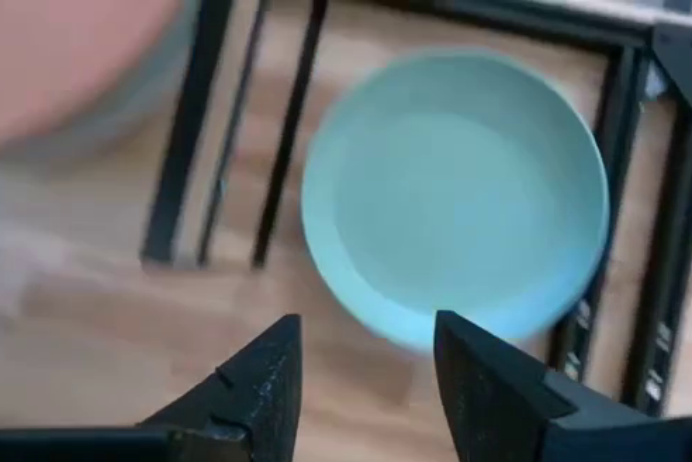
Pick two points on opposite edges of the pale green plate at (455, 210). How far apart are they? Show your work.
Physical span ≈ 19.9 cm
Edge pixels: (303, 214), (605, 180)
Apparent span = √((605 − 303)² + (214 − 180)²) = 304 px
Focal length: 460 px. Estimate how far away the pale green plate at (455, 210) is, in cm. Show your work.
Depth = focal length × physical span ÷ apparent span = 460 × 19.9 ÷ 304 = 30.1 cm
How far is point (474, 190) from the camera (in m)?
0.325
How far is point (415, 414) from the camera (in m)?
0.323
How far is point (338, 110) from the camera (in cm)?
31.1
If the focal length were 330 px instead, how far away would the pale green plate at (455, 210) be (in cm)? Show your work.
Depth = focal length × physical span ÷ apparent span = 330 × 19.9 ÷ 304 = 21.6 cm
